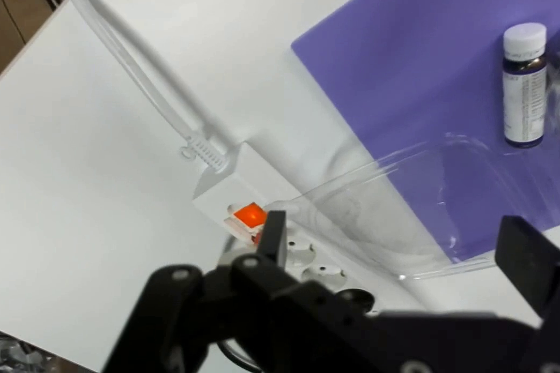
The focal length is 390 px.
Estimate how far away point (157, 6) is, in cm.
23.9
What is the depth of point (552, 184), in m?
0.323
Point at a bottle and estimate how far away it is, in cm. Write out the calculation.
Pixel: (524, 89)
Edge pixels: (524, 23), (524, 147)
Size in pixels = 147 - 23 = 124 px
Actual size ≈ 8.6 cm
Distance from the camera = focal length · actual size / size in pixels = 390 · 8.6 / 124 = 27.0 cm
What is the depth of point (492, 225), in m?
0.354
